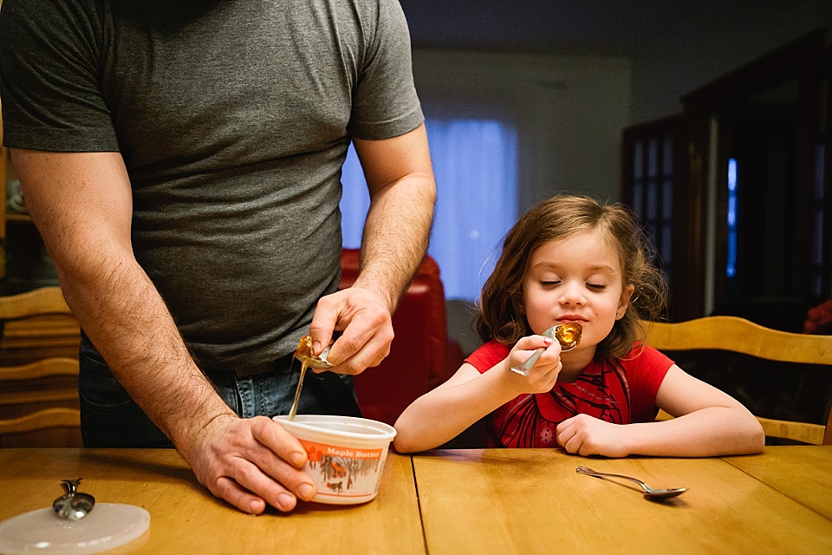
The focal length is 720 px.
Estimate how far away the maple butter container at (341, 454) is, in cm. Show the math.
Endpoints: (284, 429), (395, 430)
True span ≈ 12.1 cm
Span in the image = √((395 − 284)² + (430 − 429)²) = 111 px
Depth = focal length × true span ÷ span in the image = 720 × 12.1 ÷ 111 = 78.5 cm
